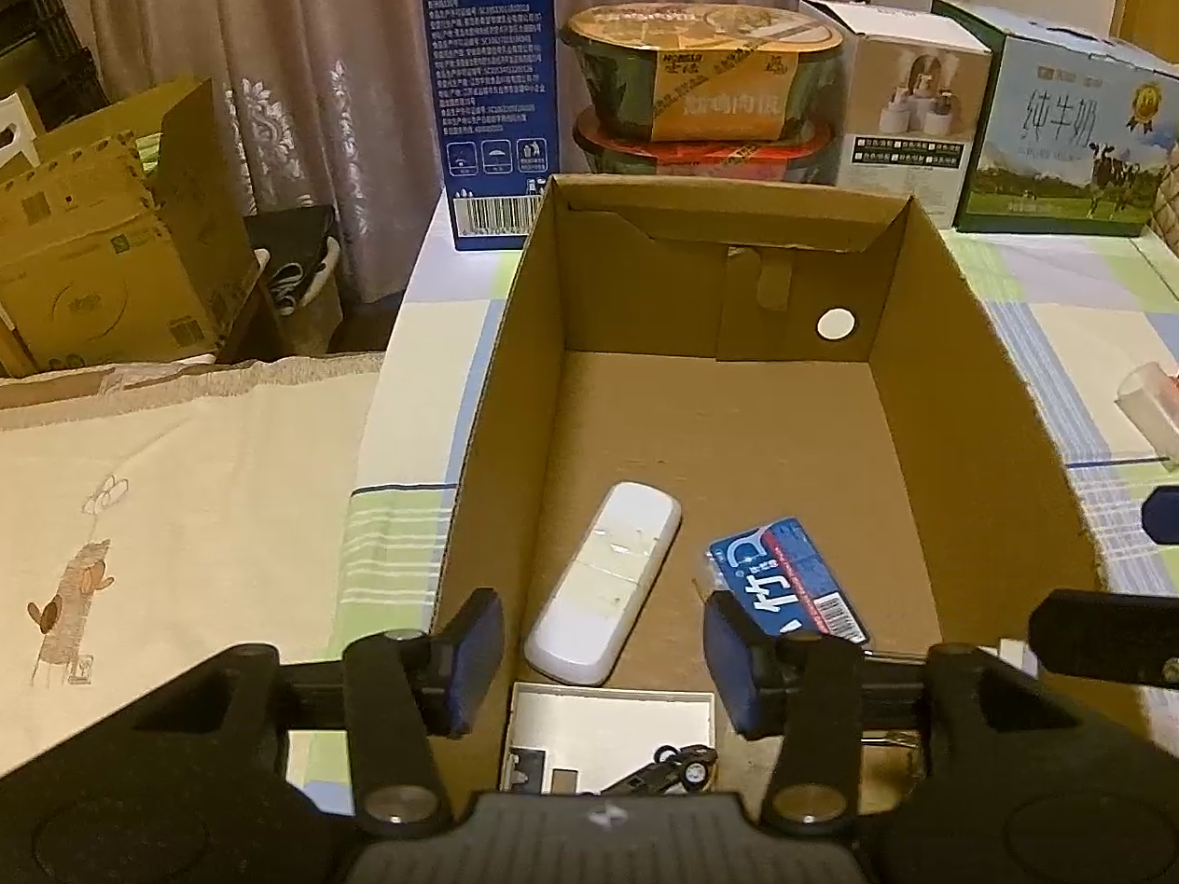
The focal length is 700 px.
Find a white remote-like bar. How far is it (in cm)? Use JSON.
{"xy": [605, 581], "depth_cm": 32.0}
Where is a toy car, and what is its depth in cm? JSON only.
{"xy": [671, 763], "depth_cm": 25.9}
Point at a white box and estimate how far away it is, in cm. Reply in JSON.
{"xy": [913, 96], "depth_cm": 47.9}
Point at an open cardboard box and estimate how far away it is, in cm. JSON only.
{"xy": [978, 422], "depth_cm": 28.4}
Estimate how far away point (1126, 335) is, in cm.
47.5
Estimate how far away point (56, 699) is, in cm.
52.9
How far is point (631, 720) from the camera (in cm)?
28.0
